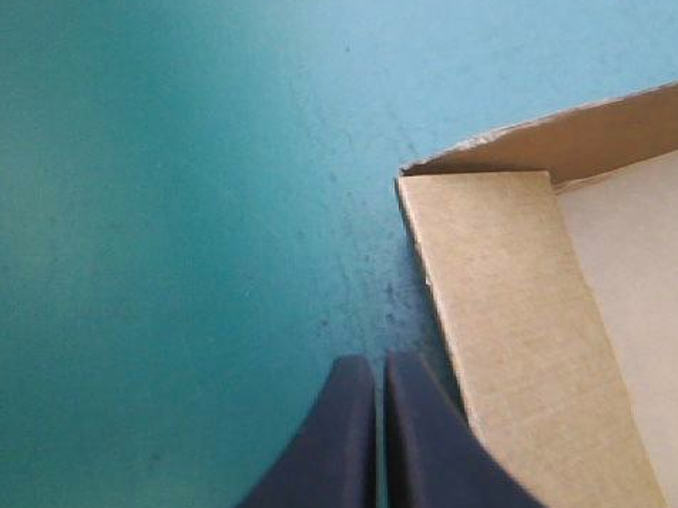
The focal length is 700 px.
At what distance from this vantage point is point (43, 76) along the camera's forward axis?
1.432ft

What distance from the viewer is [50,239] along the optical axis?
414 millimetres

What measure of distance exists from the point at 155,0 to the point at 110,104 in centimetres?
7.1

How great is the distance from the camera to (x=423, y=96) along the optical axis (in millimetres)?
397

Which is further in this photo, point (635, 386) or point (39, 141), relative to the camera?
point (39, 141)

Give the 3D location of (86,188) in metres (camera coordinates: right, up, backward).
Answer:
(-0.147, 0.039, -0.417)

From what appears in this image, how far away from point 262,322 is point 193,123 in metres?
0.126

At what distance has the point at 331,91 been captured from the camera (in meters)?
0.406

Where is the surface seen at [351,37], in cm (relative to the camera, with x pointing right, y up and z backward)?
(0.7, 12.8, -41.0)

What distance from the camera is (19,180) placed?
0.425 metres

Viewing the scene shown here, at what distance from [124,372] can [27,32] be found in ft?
0.730

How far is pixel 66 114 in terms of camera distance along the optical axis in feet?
1.407

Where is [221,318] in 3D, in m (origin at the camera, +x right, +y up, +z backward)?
(-0.064, -0.035, -0.390)

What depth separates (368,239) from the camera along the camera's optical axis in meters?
0.386

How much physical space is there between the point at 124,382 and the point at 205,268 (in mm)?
74

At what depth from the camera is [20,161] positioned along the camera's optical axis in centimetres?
42.7

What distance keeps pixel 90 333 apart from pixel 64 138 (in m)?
0.119

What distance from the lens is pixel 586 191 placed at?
1.204ft

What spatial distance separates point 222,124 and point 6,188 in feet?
0.437
